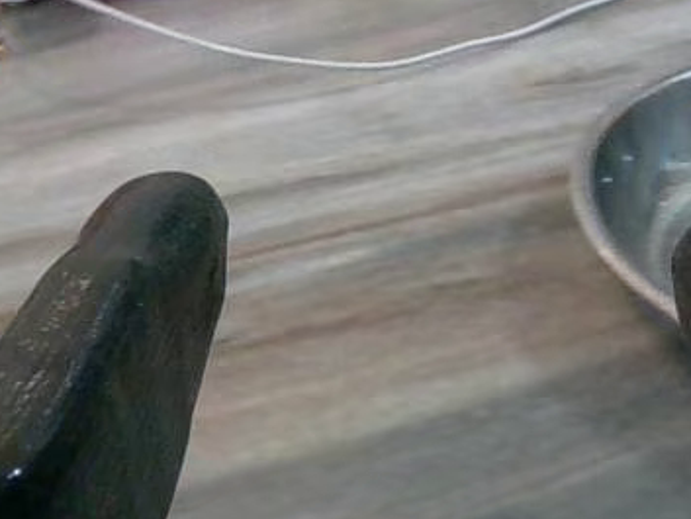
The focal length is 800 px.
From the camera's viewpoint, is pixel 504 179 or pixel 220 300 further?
pixel 504 179

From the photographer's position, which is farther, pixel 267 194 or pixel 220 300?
pixel 267 194

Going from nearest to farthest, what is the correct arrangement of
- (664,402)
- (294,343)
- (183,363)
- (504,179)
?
(183,363), (664,402), (294,343), (504,179)

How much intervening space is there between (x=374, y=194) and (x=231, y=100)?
12.8cm

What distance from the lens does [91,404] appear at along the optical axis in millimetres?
65

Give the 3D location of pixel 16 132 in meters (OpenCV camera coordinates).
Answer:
(-0.160, -0.063, 0.399)

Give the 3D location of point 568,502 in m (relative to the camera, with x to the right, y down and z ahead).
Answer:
(0.047, 0.051, 0.170)

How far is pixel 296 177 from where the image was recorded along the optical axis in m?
0.30

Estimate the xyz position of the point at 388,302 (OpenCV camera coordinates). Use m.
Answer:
(0.013, 0.012, 0.234)

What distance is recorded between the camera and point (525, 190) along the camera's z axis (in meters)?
0.26

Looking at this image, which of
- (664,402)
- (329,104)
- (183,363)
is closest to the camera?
(183,363)

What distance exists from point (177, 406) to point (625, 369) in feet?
0.45

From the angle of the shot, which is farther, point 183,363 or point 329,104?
point 329,104

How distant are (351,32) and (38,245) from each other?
0.677ft

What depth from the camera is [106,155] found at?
357mm

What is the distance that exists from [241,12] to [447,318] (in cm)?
33.0

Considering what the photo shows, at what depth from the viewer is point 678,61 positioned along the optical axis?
1.065 feet

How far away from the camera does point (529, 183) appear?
26.8cm

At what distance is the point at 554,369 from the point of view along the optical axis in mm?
200

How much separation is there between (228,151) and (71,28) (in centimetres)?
26.1

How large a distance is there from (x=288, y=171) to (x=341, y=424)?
0.13 m

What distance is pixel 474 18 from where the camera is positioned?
1.348 ft

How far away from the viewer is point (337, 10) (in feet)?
1.51
